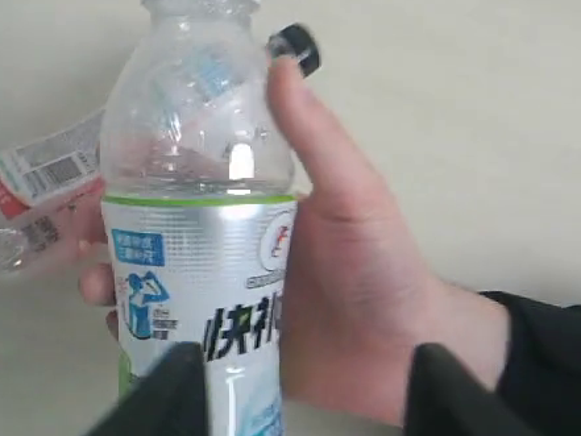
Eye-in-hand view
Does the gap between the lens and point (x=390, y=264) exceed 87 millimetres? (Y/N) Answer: Y
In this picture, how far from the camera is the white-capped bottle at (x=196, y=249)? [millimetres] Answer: 175 millimetres
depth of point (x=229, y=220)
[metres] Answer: 0.176 metres
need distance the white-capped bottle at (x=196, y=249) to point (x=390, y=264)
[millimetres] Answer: 65 millimetres
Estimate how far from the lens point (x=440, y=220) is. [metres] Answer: 0.402 metres
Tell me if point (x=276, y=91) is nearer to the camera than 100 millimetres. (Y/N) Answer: N
